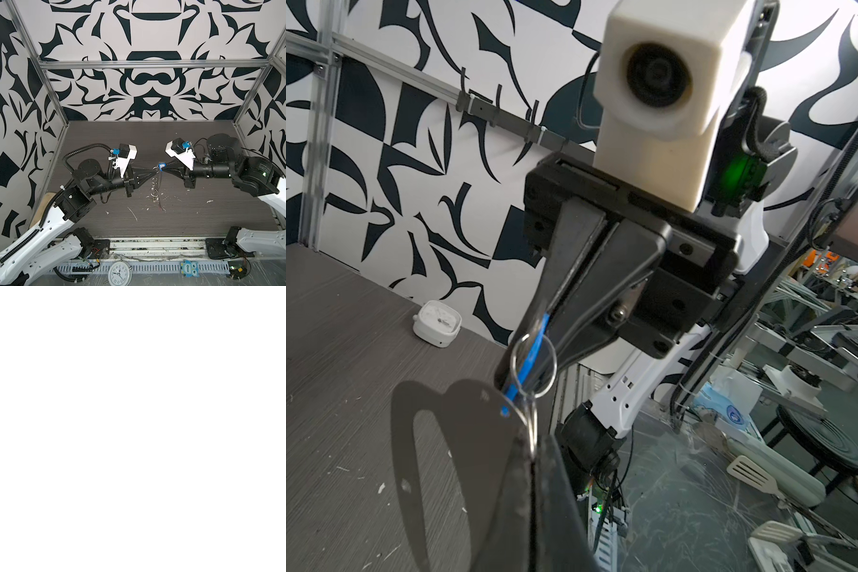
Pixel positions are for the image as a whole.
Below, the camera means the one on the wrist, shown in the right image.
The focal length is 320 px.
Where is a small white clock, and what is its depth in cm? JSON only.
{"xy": [437, 325], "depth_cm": 68.3}
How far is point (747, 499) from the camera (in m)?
0.648
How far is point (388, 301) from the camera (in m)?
0.752
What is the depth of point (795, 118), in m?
0.583
